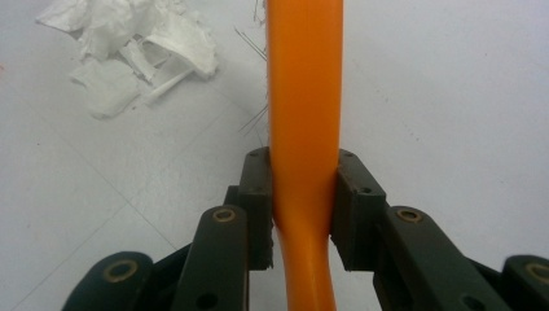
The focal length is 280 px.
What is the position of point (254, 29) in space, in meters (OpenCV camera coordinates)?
(-0.016, -0.101, 0.225)

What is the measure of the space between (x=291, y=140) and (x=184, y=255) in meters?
0.043

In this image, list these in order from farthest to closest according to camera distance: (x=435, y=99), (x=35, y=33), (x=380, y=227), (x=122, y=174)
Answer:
(x=35, y=33) > (x=435, y=99) > (x=122, y=174) > (x=380, y=227)

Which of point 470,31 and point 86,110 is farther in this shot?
point 470,31

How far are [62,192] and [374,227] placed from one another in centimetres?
17.7

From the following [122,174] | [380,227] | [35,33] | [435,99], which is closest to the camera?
[380,227]

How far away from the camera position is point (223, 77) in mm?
204

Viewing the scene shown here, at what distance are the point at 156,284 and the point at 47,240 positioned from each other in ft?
0.451

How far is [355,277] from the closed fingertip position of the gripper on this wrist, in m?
0.074

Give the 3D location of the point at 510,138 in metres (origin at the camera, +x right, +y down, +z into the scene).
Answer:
(0.158, -0.011, 0.186)

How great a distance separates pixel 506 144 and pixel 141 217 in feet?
0.767

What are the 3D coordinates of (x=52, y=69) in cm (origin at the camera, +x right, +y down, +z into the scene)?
(-16.3, -6.3, 20.6)

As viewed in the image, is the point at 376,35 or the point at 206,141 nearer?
the point at 206,141

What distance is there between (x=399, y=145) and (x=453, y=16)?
0.143 m

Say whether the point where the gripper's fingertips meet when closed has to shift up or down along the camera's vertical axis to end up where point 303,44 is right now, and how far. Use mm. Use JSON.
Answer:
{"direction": "up", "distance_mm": 38}

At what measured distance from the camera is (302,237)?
0.091 metres

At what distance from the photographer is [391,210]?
74mm

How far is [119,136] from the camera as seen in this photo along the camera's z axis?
18.2cm

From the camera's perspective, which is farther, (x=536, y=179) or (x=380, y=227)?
(x=536, y=179)

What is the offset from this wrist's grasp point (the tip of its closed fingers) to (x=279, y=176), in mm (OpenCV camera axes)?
(-7, 0, -23)

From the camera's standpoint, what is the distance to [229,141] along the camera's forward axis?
18.2cm

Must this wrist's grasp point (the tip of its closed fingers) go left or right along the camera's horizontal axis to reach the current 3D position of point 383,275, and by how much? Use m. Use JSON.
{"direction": "right", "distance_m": 0.019}

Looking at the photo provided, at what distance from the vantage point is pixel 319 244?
0.092 metres

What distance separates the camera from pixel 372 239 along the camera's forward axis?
3.05 inches

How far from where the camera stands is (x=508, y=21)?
0.234 metres

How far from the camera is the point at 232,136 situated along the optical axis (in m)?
0.183

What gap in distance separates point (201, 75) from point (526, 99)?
0.768ft
